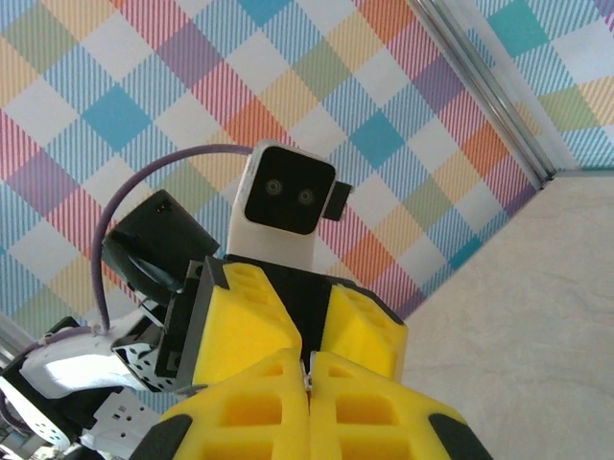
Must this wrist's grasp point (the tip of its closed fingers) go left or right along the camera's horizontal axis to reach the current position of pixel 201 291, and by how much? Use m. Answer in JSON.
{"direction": "left", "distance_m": 0.041}

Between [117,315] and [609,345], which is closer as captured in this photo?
[609,345]

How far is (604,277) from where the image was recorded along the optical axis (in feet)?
1.651

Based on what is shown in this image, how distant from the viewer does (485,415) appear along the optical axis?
46.9 centimetres

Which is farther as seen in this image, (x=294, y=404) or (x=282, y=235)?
(x=282, y=235)

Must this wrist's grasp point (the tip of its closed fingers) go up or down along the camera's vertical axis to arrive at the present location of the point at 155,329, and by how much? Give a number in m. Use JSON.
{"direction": "down", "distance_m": 0.044}

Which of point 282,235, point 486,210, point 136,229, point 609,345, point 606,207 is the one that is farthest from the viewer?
point 486,210

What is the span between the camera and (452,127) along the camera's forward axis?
788 millimetres

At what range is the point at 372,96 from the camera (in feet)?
2.457

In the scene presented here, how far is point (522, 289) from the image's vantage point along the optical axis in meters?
0.589

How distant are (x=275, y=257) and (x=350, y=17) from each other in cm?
67.8

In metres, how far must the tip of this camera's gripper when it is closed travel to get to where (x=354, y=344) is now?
0.066

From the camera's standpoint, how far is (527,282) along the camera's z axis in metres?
0.595

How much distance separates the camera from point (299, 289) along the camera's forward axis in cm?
19.7

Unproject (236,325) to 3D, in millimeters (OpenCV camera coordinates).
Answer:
(-21, 31, 123)

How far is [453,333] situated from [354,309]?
525 millimetres

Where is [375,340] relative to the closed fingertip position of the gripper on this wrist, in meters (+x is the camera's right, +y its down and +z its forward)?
(0.026, 0.006, 0.048)

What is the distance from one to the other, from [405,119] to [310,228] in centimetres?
63.8

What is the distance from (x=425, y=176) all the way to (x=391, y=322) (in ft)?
2.247

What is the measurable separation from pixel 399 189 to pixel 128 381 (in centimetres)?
61.8

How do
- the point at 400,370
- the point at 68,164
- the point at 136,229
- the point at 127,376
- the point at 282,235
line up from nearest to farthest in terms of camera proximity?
the point at 400,370, the point at 282,235, the point at 136,229, the point at 127,376, the point at 68,164

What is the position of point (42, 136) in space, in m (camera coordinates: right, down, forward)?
(-0.454, -0.166, 0.653)

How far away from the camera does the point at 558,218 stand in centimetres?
65.8

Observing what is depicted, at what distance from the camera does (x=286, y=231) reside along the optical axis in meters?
0.205

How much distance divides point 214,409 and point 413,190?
0.773 metres

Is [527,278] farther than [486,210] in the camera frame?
No

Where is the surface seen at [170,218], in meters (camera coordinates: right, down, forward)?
(-0.087, -0.008, 0.246)
